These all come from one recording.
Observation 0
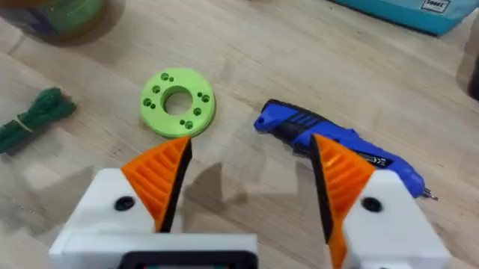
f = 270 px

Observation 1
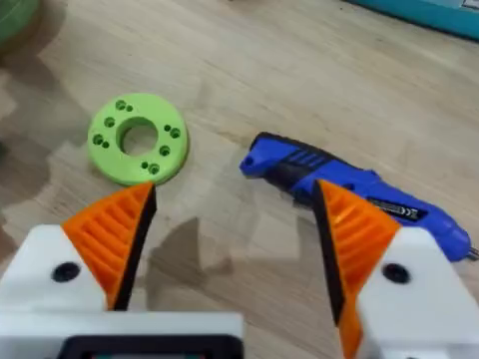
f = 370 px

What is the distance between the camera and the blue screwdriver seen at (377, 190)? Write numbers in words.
Thirty-one centimetres.
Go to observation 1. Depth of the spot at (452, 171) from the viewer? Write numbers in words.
Thirty-six centimetres.
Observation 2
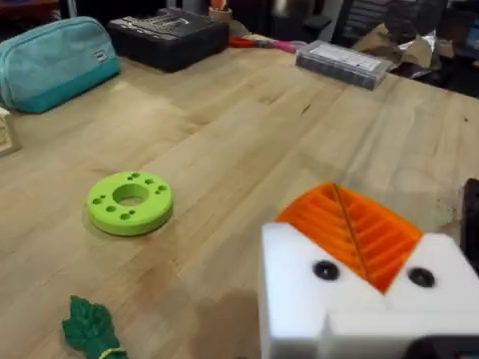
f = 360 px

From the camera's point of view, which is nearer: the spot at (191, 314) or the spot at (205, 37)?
The spot at (191, 314).
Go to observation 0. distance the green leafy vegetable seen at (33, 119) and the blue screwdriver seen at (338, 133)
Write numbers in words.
Thirty-five centimetres.
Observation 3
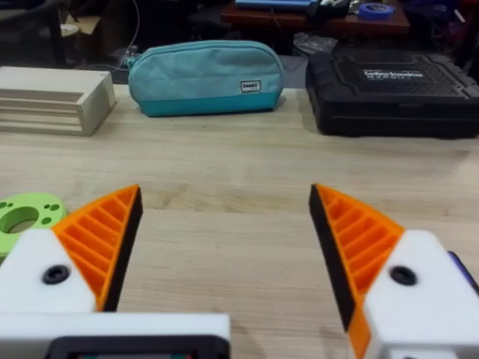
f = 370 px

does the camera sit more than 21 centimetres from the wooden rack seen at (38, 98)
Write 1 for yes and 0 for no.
1
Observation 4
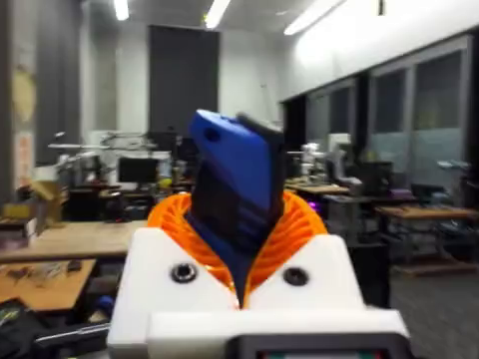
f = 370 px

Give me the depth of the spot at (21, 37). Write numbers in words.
Three hundred five centimetres.
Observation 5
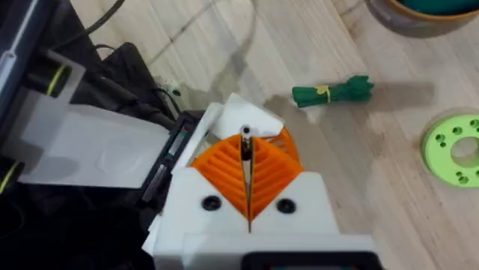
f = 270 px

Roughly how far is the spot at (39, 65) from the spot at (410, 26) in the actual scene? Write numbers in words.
Thirty-four centimetres.
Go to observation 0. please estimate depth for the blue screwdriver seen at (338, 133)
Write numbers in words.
Thirty-one centimetres.
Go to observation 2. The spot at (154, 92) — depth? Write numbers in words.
Sixty-four centimetres.
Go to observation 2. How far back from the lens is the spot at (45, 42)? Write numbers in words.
Fifty-four centimetres.
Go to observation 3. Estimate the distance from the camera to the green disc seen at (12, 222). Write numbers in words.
Thirty-seven centimetres.
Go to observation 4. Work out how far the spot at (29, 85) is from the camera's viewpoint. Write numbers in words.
Three hundred thirty centimetres.
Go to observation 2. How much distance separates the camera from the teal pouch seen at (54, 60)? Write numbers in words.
Fifty-five centimetres.
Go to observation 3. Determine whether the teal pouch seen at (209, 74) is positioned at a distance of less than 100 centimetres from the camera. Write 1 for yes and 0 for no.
1
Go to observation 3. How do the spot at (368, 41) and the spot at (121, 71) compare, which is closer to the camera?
The spot at (368, 41).
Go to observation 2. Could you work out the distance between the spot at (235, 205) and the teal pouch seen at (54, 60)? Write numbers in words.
Thirty-six centimetres.
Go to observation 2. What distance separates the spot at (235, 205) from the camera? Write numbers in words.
Forty-three centimetres.
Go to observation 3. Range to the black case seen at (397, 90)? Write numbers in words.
Fifty centimetres.
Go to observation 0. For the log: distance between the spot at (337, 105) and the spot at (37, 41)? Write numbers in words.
Forty centimetres.
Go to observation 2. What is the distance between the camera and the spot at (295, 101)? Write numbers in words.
Sixty-eight centimetres.
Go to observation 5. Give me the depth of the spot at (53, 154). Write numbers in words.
Seventeen centimetres.
